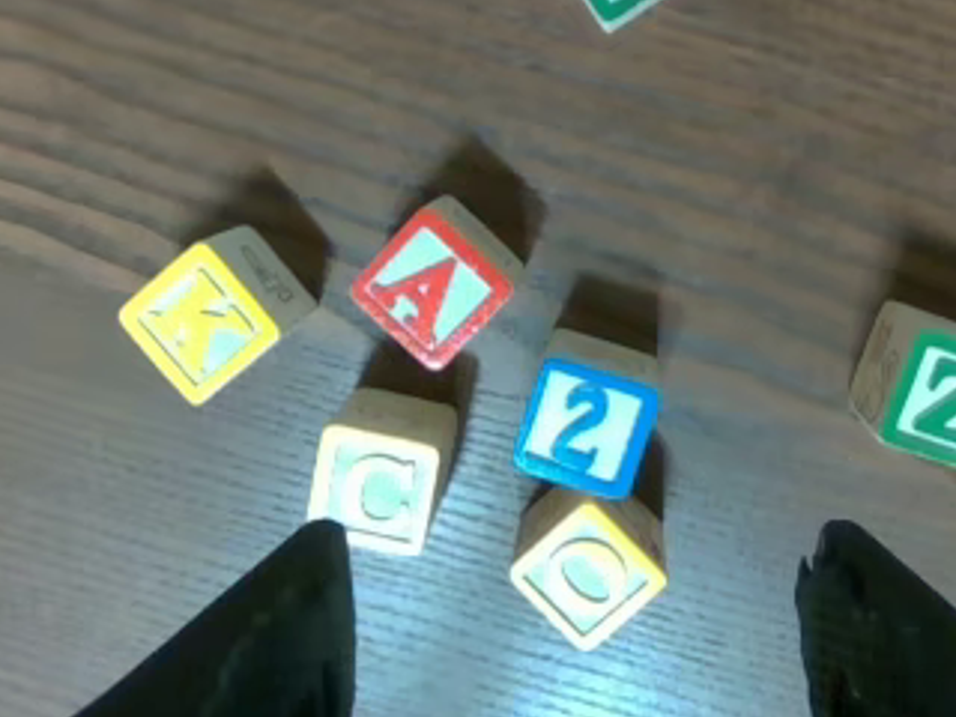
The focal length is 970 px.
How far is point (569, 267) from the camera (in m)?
0.258
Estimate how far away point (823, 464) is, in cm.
26.3
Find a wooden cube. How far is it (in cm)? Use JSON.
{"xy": [386, 446], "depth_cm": 23.6}
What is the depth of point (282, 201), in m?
0.259
